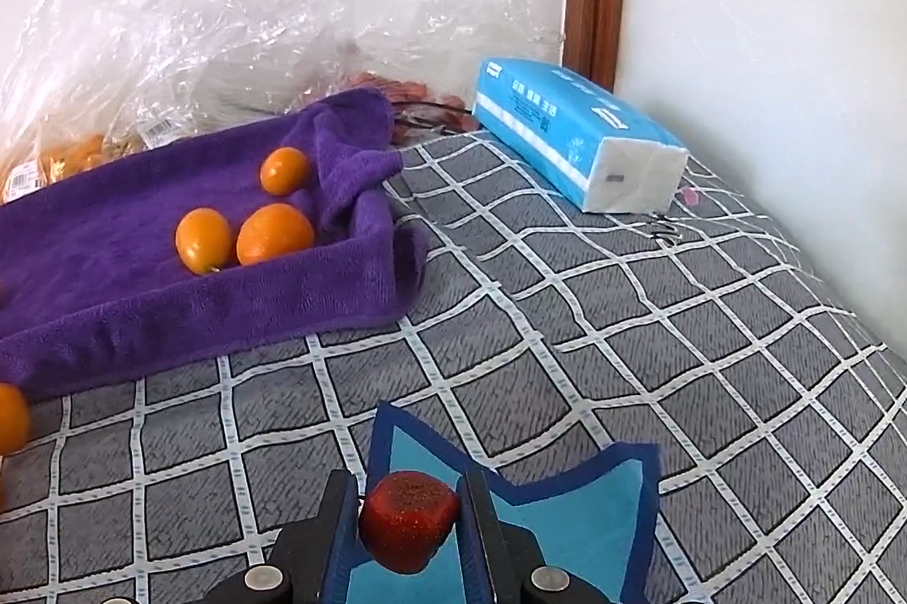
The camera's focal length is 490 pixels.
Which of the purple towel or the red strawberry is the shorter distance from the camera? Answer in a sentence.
Looking at the purple towel and the red strawberry, the camera sits closer to the red strawberry.
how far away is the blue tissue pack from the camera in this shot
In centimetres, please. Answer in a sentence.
The scene depth at the blue tissue pack is 24.7 cm.
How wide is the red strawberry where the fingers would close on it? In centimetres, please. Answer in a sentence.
The red strawberry is roughly 2.0 cm across.
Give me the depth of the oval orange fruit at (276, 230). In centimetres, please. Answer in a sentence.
Measured from the camera, the oval orange fruit at (276, 230) is 22.4 cm away.
